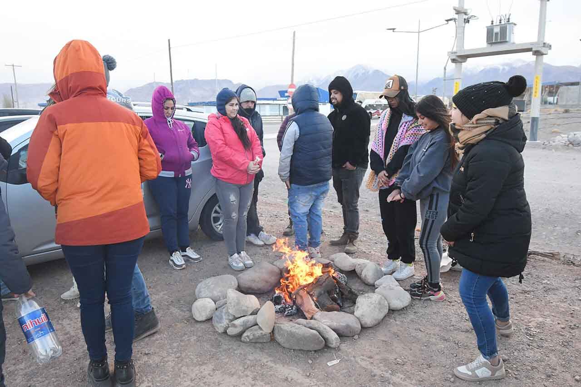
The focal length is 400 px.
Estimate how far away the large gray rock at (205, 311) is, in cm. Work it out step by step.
Opposite edges: (191, 309), (215, 309)
Actual size ≈ 22.3 cm
Size in the image = 215 - 191 = 24 px
Distance = focal length × actual size / size in the image = 400 × 22.3 / 24 = 371.7 cm
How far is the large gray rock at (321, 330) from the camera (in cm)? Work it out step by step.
Opposite edges: (299, 318), (338, 347)
Actual size ≈ 38.5 cm
Size in the image = √((338 - 299)² + (347 - 318)²) = 49 px
Distance = focal length × actual size / size in the image = 400 × 38.5 / 49 = 314.3 cm
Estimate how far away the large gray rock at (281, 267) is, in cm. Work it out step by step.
Opposite edges: (277, 260), (286, 272)
Actual size ≈ 17.4 cm
Size in the image = √((286 - 277)² + (272 - 260)²) = 15 px
Distance = focal length × actual size / size in the image = 400 × 17.4 / 15 = 464.0 cm
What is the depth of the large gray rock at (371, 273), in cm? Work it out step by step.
Opposite edges: (378, 265), (362, 281)
Actual size ≈ 24.7 cm
Size in the image = √((378 - 362)² + (281 - 265)²) = 23 px
Distance = focal length × actual size / size in the image = 400 × 24.7 / 23 = 429.6 cm
